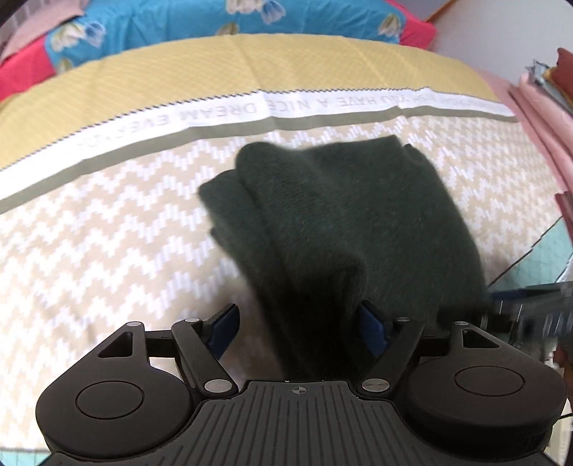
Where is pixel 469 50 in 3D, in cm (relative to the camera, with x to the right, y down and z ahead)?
(78.3, -88.3, 78.2)

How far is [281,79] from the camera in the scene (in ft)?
1.073

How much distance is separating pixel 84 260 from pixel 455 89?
721 mm

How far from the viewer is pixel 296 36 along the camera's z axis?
399 mm

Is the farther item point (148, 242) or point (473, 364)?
point (148, 242)

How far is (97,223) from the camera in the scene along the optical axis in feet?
0.696

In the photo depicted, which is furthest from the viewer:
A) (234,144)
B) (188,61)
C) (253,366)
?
(188,61)

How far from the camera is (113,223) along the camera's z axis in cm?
21.5

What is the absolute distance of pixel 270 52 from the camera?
1.148 feet

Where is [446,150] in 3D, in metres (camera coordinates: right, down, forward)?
(0.229, -0.144, 0.348)

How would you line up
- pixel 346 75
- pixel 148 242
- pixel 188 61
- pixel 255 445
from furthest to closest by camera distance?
pixel 346 75
pixel 188 61
pixel 148 242
pixel 255 445

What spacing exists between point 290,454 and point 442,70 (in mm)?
742

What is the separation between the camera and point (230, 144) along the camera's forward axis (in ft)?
0.882

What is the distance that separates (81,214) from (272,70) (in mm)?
314

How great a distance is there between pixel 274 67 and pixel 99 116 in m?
0.255

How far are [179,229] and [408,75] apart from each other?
1.640ft

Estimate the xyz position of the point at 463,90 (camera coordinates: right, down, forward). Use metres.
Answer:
(0.397, -0.369, 0.470)

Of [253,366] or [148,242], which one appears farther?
[148,242]

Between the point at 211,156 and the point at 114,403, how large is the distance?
254 millimetres

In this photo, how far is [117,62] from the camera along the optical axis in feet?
0.922

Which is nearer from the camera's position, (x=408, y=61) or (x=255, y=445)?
(x=255, y=445)

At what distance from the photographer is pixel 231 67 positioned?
31.7 cm

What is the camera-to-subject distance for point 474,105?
1.489 ft
